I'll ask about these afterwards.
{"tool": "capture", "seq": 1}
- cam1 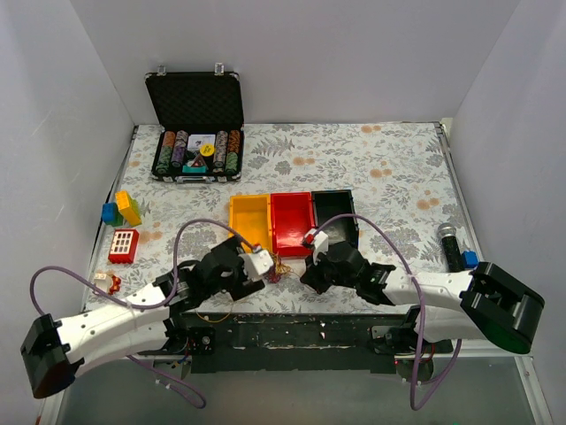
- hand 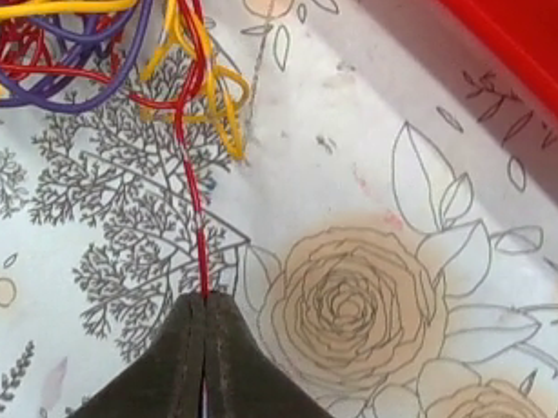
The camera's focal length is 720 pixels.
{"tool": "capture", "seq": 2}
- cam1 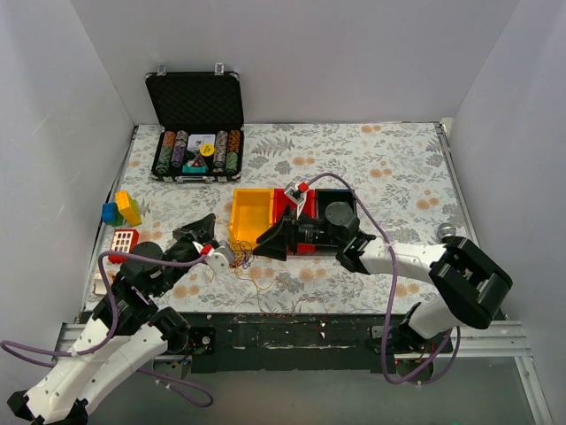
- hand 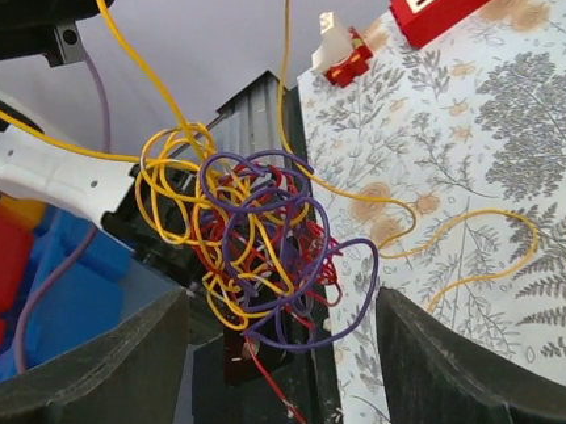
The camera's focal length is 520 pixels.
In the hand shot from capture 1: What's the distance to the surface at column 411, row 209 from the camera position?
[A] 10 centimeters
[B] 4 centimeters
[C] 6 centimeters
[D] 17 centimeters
[D]

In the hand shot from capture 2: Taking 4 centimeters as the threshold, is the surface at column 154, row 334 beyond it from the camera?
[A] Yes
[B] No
[A]

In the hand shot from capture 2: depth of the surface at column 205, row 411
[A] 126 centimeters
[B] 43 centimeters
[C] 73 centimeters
[B]

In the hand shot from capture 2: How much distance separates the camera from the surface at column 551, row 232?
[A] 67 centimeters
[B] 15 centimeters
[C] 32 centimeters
[C]

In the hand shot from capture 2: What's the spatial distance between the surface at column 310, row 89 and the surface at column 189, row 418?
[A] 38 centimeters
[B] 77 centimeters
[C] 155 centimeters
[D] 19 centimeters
[A]

